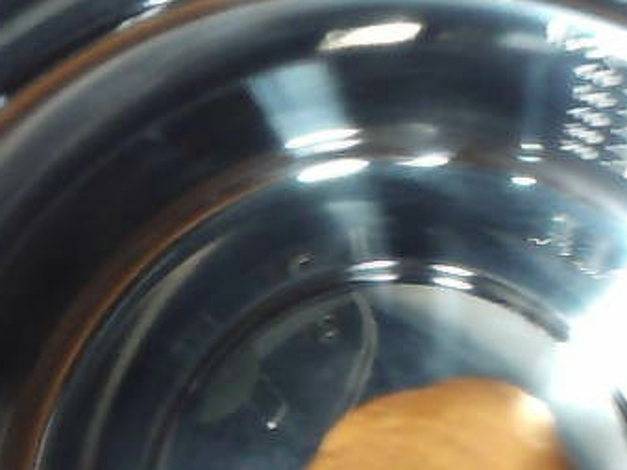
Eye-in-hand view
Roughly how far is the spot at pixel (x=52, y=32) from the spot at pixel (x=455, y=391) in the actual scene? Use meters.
0.100 meters
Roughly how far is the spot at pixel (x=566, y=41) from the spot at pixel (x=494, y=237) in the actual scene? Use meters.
0.061 meters
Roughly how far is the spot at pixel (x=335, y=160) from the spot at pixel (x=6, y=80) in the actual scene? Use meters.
0.077 meters
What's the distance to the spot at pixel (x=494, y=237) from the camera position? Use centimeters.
20.9 centimeters
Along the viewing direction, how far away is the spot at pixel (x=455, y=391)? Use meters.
0.160 meters
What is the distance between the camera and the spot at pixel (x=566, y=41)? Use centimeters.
16.1 centimeters
